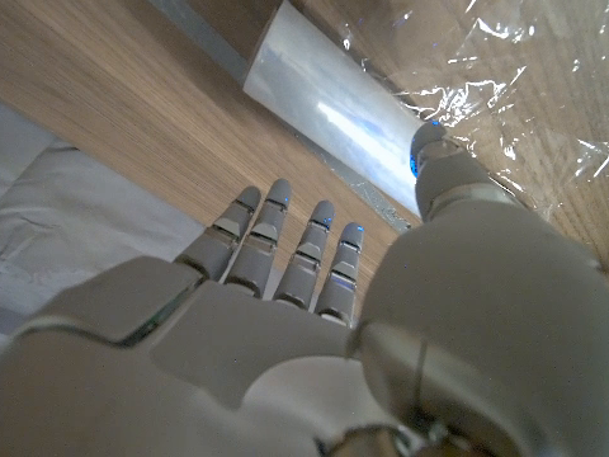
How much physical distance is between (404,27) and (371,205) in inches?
5.75

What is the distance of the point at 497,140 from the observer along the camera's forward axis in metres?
0.18

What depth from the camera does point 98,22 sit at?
0.19 m

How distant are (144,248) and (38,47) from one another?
20.7 centimetres

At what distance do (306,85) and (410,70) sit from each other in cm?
6.3

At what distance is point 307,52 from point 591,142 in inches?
6.59

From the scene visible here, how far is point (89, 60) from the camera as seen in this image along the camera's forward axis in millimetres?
220

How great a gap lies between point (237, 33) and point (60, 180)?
0.29 m

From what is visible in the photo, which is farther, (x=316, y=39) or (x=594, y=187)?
(x=594, y=187)

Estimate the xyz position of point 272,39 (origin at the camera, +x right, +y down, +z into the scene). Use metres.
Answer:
(-0.014, -0.078, 0.129)

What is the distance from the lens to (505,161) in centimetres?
18.8

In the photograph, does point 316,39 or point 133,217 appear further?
point 133,217

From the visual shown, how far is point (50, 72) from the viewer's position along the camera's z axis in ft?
0.80

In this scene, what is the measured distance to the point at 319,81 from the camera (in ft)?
0.45

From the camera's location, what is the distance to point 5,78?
0.27 metres

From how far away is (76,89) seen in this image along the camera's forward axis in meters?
0.25

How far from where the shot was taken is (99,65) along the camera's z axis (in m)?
0.22

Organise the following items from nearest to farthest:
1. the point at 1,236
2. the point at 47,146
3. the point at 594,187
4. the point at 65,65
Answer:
the point at 594,187, the point at 65,65, the point at 1,236, the point at 47,146

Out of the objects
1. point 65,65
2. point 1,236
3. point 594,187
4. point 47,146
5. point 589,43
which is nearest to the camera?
point 589,43

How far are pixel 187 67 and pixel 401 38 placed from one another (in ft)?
0.47

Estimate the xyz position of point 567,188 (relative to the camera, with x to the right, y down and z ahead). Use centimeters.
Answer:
(17.8, -2.5, 19.2)

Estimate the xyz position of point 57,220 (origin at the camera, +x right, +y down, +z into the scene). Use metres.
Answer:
(-0.275, -0.008, 0.313)

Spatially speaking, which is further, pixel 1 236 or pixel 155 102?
pixel 1 236
